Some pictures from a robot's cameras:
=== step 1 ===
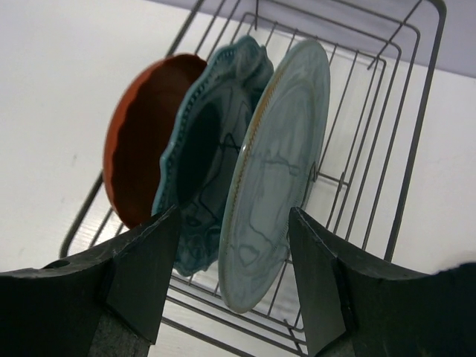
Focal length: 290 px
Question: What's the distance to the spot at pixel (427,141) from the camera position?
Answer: about 15.5 inches

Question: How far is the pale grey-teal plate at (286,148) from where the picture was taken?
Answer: about 9.2 inches

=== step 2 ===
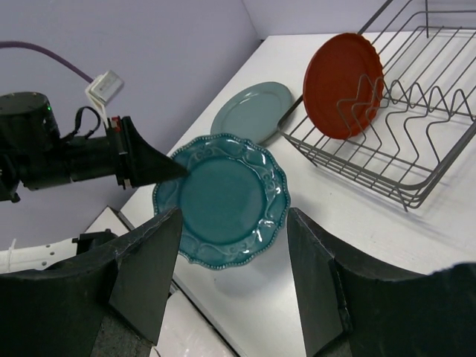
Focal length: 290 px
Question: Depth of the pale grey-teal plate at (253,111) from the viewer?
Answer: about 28.4 inches

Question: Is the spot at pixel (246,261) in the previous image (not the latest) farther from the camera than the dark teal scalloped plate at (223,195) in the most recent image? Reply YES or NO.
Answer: NO

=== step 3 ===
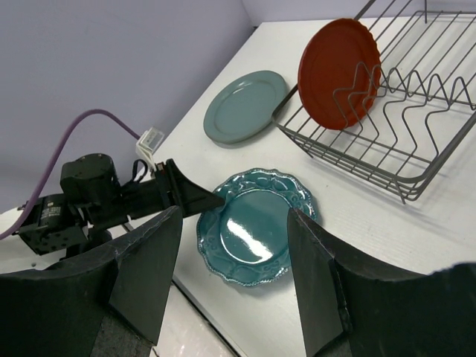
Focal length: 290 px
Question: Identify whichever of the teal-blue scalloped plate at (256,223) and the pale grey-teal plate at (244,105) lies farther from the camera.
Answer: the pale grey-teal plate

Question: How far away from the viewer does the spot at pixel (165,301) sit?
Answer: about 4.8 inches

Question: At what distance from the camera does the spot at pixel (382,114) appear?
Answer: about 19.7 inches

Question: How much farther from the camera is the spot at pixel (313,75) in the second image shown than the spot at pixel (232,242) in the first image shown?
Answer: 12.1 inches

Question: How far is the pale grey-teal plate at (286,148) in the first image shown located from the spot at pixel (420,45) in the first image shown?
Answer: about 12.1 inches

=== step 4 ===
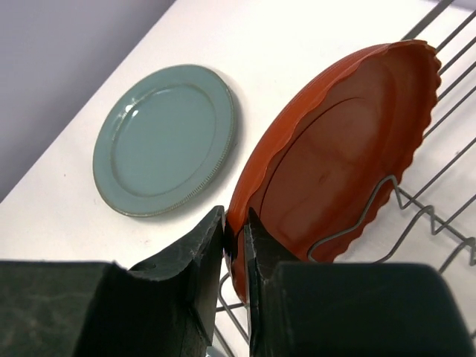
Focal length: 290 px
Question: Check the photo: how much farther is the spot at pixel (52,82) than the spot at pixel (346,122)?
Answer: about 12.7 inches

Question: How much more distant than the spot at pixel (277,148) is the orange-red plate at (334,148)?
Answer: about 2.7 inches

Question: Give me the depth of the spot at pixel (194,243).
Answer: about 3.7 inches

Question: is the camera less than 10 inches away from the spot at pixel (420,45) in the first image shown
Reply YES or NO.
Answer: NO

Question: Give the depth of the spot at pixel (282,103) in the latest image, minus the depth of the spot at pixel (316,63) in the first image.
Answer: 5.0 inches

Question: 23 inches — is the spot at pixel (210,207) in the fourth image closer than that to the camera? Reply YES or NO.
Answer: YES

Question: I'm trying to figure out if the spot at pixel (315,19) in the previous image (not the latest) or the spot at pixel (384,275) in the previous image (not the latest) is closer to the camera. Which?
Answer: the spot at pixel (384,275) in the previous image (not the latest)

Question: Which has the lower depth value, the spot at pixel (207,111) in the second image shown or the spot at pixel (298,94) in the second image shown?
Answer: the spot at pixel (298,94) in the second image shown

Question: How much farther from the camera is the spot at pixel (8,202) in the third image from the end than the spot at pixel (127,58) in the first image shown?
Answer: 10.3 inches

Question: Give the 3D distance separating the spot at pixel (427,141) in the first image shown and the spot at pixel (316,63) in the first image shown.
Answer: about 10.2 inches

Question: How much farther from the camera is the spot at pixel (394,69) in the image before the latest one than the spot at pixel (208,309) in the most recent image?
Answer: 17.4 inches

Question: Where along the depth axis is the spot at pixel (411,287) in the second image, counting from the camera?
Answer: about 1.7 inches

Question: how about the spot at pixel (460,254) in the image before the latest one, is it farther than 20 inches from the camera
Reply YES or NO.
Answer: NO

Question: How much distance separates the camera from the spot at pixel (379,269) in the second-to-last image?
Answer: about 2.8 inches

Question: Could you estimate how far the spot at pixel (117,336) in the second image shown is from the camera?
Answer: about 3.0 inches

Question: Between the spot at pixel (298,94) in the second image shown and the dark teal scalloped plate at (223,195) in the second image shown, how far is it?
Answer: about 14.1 inches

